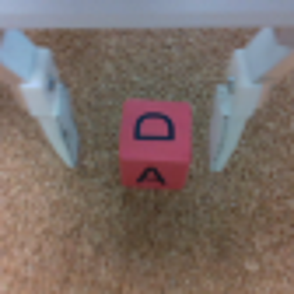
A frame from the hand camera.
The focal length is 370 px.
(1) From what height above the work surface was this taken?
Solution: 192 mm
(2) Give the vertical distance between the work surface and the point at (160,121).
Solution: 36 mm
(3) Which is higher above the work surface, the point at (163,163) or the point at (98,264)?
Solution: the point at (163,163)
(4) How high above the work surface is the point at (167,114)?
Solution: 36 mm
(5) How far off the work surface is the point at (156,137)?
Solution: 36 mm
